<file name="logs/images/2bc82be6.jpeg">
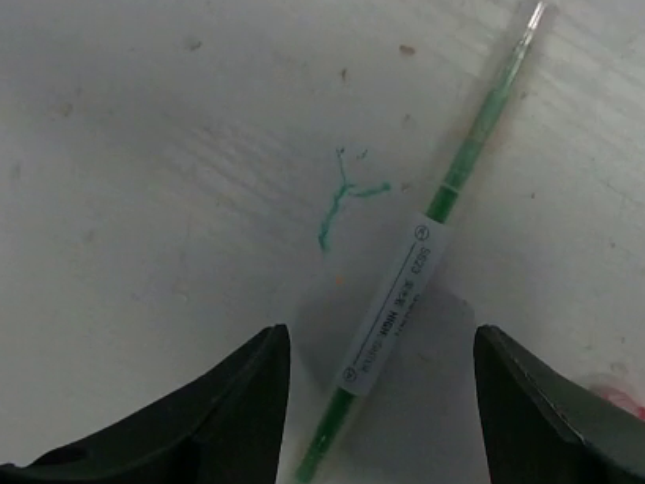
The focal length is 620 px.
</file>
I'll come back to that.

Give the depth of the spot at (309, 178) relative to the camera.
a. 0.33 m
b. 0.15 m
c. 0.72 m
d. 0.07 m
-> b
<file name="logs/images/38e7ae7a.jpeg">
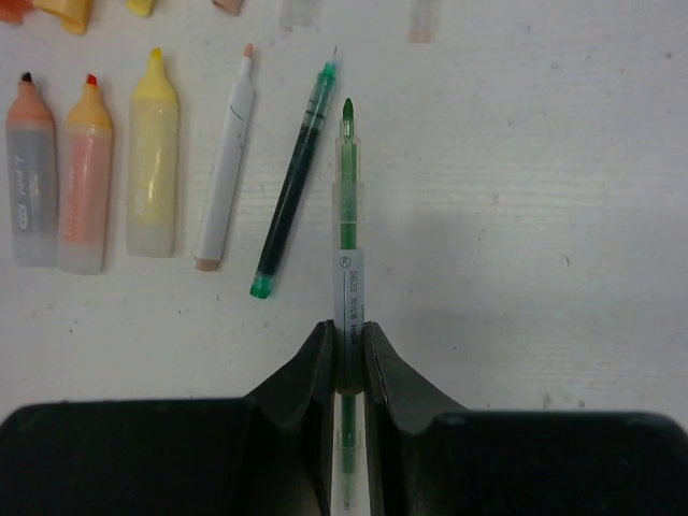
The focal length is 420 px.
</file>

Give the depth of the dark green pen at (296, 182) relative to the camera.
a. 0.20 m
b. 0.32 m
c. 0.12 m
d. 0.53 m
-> a
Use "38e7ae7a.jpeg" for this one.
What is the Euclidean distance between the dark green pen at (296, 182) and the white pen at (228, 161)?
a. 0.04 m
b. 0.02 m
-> a
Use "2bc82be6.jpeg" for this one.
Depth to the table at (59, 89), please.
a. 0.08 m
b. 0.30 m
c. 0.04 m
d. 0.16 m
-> d
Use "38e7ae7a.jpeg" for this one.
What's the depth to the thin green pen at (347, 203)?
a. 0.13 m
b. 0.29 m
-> a
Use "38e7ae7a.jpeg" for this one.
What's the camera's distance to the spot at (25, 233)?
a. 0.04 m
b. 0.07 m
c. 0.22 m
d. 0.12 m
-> c
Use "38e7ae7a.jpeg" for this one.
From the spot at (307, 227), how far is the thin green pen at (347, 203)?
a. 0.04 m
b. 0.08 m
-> b
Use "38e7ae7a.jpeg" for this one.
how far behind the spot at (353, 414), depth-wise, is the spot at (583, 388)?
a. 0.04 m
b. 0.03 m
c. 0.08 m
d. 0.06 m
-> d
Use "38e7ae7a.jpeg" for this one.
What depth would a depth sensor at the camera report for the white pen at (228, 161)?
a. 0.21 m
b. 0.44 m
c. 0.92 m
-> a
